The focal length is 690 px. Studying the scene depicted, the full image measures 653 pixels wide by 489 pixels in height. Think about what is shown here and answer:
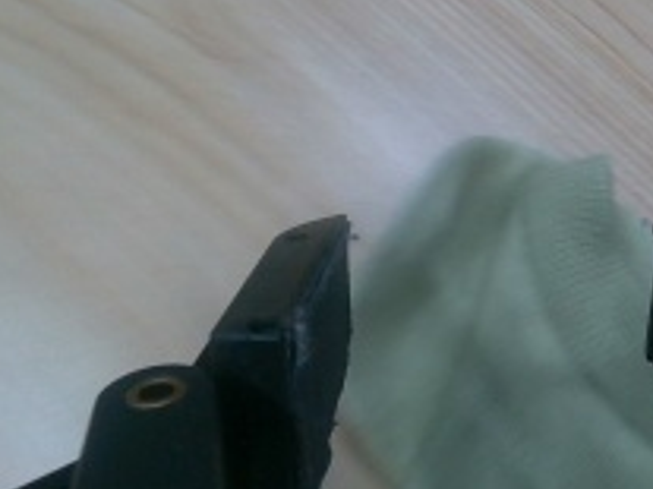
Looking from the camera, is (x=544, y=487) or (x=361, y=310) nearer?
(x=544, y=487)

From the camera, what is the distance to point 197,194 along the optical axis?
16.4 cm

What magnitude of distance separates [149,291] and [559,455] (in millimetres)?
93

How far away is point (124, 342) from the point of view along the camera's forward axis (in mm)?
152

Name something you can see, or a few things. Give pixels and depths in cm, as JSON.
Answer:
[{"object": "crumpled pale green sock", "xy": [518, 386], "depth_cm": 11.4}]

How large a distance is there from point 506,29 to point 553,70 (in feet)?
0.06

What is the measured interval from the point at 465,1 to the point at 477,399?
4.39 inches

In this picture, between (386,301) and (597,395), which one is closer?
(597,395)

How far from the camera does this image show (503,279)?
121 millimetres

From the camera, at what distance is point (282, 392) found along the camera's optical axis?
0.07 m

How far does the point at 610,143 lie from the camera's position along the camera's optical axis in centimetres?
15.9

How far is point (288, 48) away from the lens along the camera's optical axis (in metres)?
0.18

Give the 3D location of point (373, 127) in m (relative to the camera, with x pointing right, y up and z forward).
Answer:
(0.012, 0.028, 0.167)

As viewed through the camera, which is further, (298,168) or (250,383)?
(298,168)

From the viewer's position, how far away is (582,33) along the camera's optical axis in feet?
0.57

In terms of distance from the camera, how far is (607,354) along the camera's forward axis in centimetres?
11.1

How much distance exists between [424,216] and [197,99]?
0.216 ft

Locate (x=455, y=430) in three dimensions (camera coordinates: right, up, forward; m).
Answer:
(0.023, -0.033, 0.119)
